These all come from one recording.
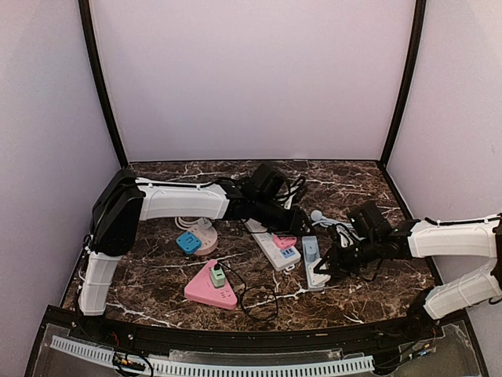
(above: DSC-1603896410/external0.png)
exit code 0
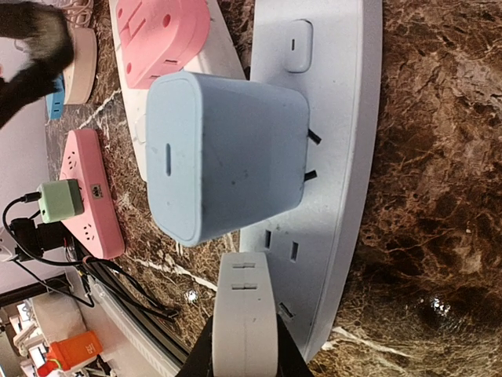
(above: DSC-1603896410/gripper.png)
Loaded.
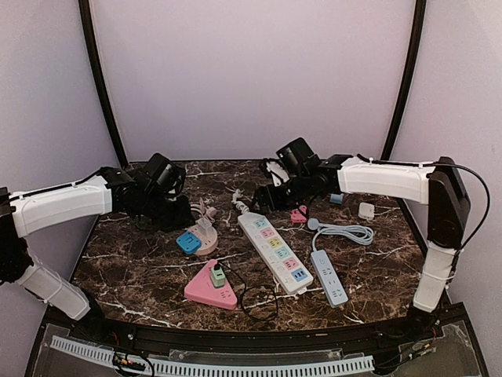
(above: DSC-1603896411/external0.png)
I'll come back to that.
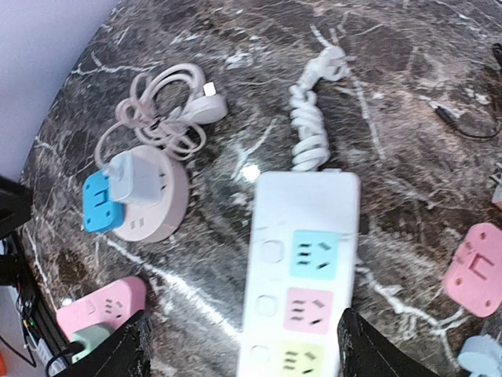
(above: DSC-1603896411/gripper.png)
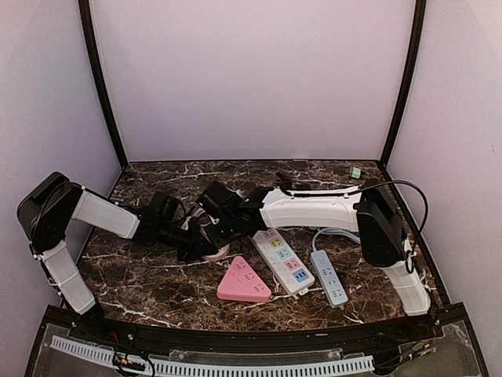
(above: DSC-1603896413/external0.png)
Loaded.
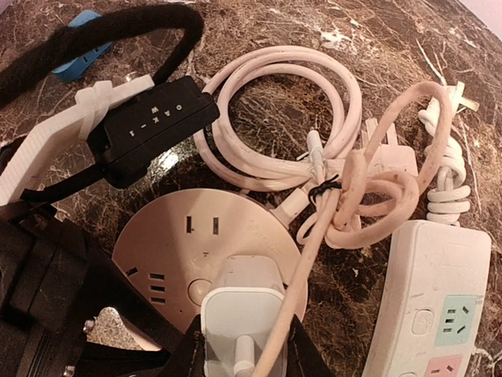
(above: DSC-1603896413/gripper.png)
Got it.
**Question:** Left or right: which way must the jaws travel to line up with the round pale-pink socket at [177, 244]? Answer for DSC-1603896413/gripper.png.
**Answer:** The lateral correction needed for the round pale-pink socket at [177, 244] is to the left.

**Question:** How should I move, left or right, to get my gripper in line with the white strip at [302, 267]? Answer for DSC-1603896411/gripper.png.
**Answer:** The white strip at [302, 267] lies to the gripper's right.

